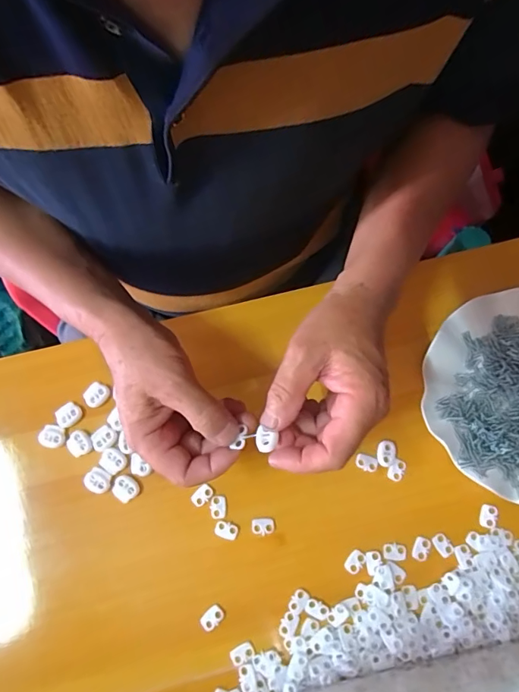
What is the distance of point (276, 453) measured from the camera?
28.6 cm

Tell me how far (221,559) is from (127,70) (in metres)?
0.355

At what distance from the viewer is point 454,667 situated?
13.40 inches

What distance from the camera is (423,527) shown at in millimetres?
372

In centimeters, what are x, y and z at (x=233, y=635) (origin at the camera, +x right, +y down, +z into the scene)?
(-2.1, 23.3, 35.2)

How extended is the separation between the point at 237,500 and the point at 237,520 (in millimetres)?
16

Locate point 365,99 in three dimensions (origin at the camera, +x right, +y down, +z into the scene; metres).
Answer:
(0.061, -0.142, 0.253)

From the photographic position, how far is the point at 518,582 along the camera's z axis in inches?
14.11

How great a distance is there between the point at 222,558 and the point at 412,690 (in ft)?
0.571

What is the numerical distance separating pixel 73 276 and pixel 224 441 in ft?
0.568

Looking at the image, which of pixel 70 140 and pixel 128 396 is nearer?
pixel 70 140

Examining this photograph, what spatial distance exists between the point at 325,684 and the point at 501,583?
16.3 cm

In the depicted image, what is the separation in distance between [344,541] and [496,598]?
0.417 ft

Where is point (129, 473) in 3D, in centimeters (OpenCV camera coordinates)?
(-11.4, 11.2, 38.2)

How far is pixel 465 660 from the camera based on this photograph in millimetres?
342

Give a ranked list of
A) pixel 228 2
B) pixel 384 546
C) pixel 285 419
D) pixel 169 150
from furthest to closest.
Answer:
pixel 384 546
pixel 285 419
pixel 169 150
pixel 228 2

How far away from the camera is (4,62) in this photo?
0.675 ft

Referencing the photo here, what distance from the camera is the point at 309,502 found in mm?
383

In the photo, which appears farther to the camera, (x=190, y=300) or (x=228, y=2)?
(x=190, y=300)

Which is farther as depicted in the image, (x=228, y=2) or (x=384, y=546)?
(x=384, y=546)

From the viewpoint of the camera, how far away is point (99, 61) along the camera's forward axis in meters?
0.204

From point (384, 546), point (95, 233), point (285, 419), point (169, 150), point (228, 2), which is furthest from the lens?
point (384, 546)

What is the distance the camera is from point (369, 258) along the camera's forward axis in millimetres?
320
